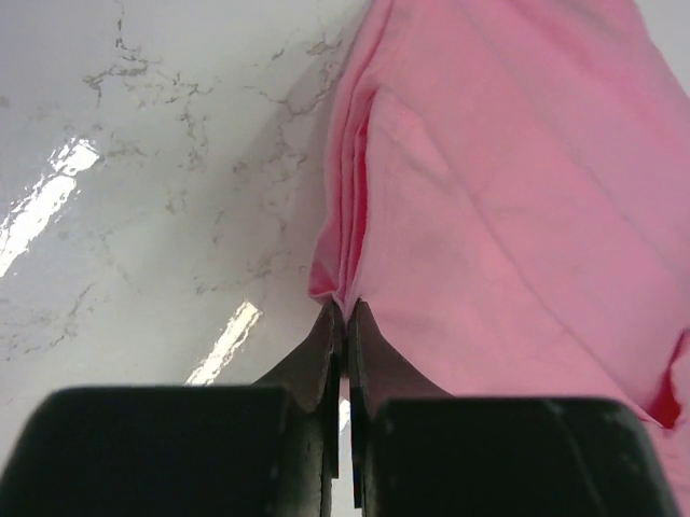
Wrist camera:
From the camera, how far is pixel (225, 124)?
approx. 7.4 in

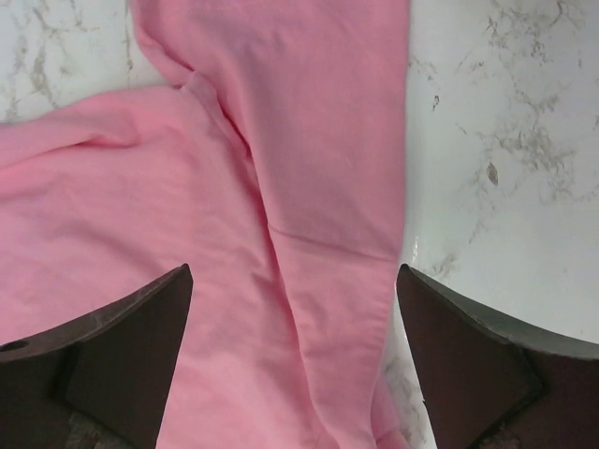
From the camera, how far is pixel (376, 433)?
approx. 8.5 in

